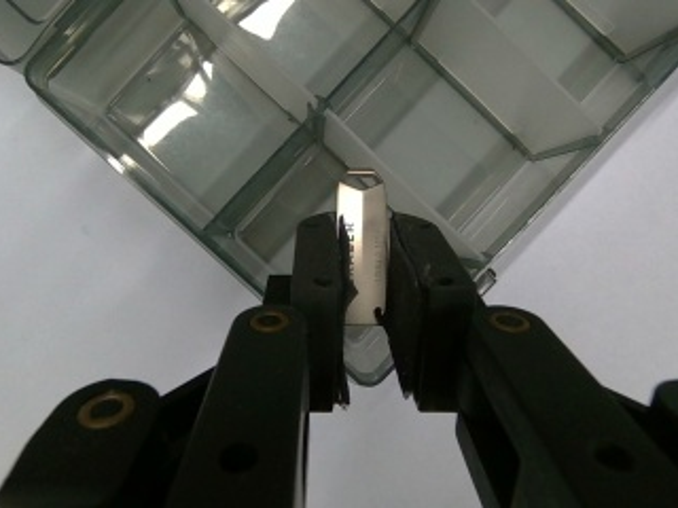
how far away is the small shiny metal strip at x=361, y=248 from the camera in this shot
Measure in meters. About 0.101 metres
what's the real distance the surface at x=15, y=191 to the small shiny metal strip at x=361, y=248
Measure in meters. About 0.135 metres
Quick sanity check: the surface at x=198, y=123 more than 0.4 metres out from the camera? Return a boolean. False
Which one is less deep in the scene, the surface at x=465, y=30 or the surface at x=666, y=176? The surface at x=465, y=30
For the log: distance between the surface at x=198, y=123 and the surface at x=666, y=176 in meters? About 0.174 metres
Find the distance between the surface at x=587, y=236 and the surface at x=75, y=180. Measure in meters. About 0.188 metres
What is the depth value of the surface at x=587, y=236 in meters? About 0.172 metres
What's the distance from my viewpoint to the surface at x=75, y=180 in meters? About 0.162 metres
